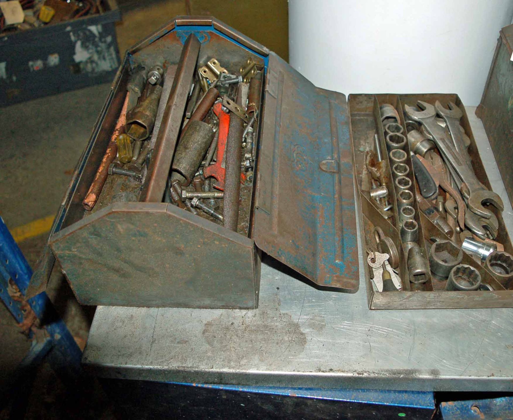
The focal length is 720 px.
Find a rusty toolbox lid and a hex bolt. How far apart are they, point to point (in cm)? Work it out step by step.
Rusty toolbox lid: at (306, 179), depth ≈ 114.1 cm
Hex bolt: at (202, 194), depth ≈ 112.4 cm
Difference across the image ≈ 16.4 cm
Depth difference = 114.1 − 112.4 = 1.7 cm
Distance = √(difference across the image² + depth difference²) = √(16.4² + 1.7²) = 16.5 cm
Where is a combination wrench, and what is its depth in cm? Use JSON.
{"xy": [456, 162], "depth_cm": 121.2}
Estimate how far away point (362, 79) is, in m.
1.396
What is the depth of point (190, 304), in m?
1.066
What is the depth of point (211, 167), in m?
1.163
